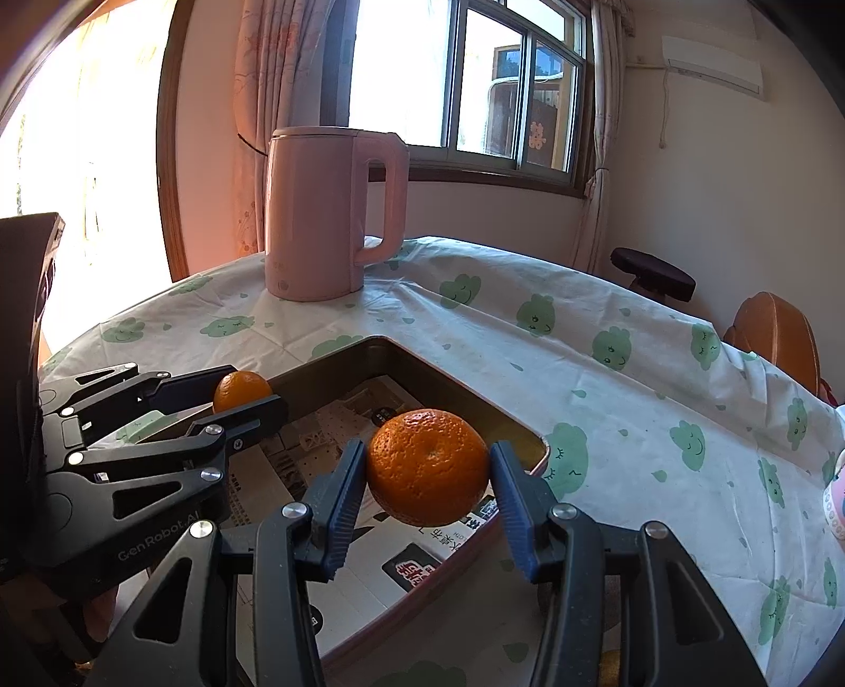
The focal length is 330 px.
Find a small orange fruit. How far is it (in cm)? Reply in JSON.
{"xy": [426, 458], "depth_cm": 10.5}
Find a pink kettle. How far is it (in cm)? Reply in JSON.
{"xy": [318, 173], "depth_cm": 30.0}
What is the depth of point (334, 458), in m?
0.20
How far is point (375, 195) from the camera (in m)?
1.09
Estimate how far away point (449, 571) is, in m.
0.11
